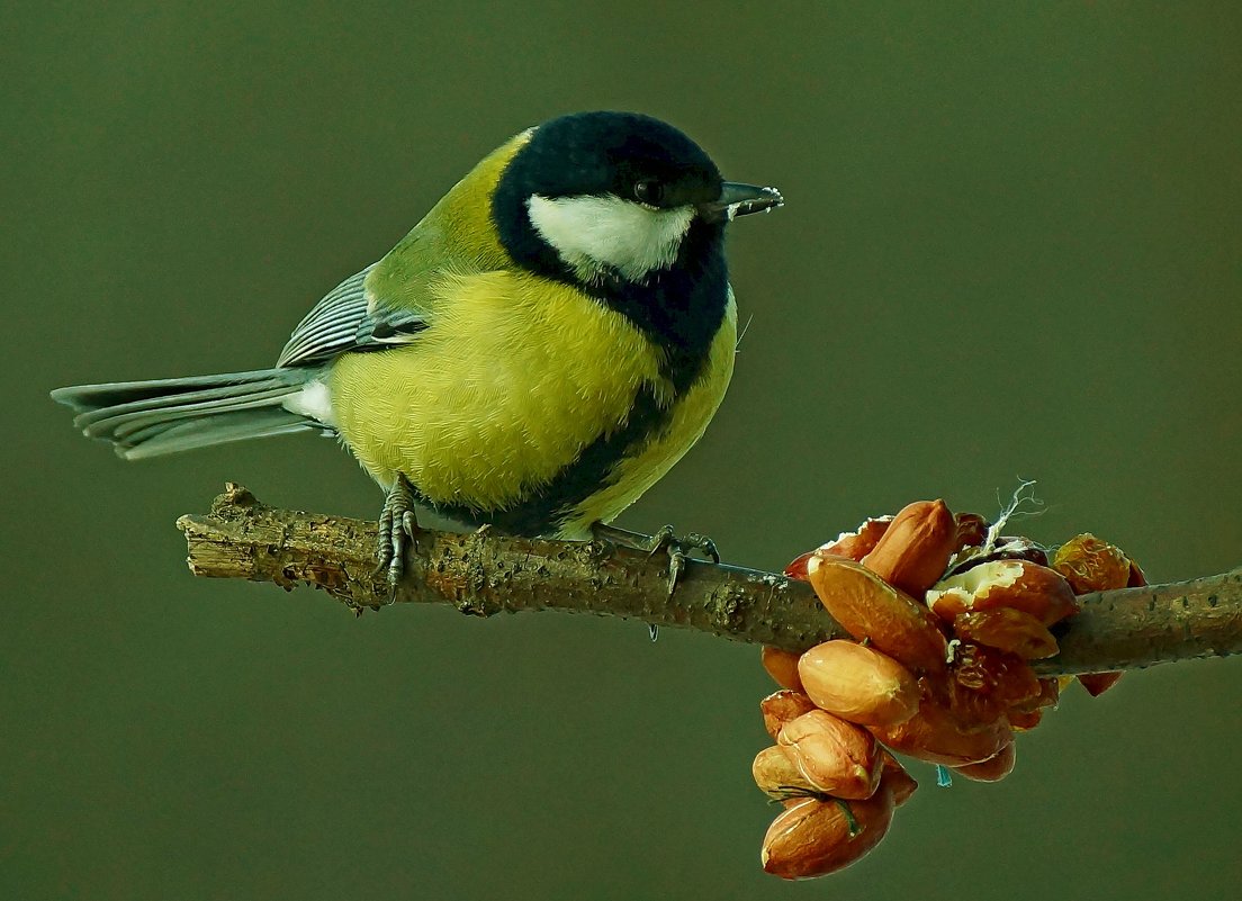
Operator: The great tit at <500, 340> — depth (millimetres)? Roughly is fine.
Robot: Approximately 314 millimetres.
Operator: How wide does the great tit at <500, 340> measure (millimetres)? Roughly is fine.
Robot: roughly 57 millimetres
